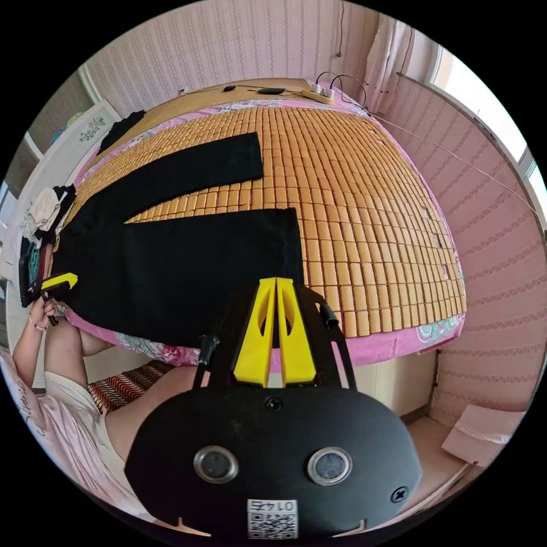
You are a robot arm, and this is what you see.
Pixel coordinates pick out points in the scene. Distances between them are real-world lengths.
Quick check: how far is the spot at pixel (290, 368) from the spot at pixel (358, 192)?
It comes to 298 mm.
distance camera the spot at pixel (135, 272)
Estimated at 208 mm.
Please report the distance between the lens and the spot at pixel (290, 368).
The depth is 60 mm.
